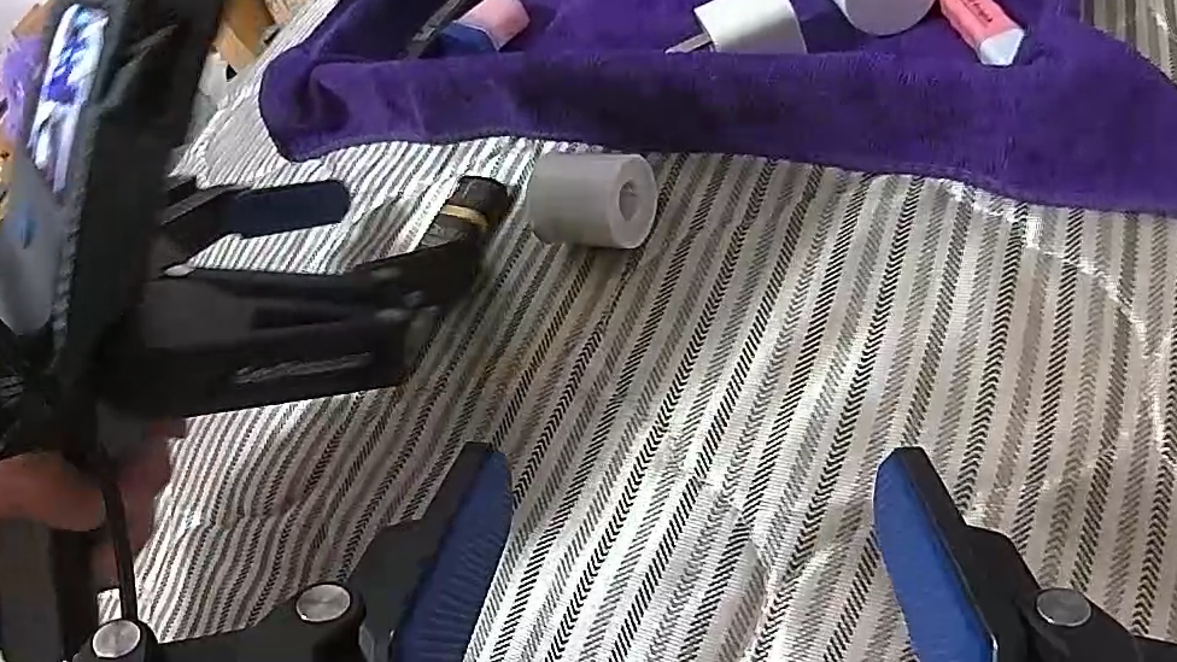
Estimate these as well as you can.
Hooking the pink highlighter @ (970, 6) and towing it rightward across the picture would take it which way, toward the centre or away from the centre?
(a) toward the centre
(b) away from the centre
b
Which side of centre would the pink highlighter @ (970, 6) appear on in a copy of this photo wrongly mirrored left-to-right once, left or right?
(a) left
(b) right
a
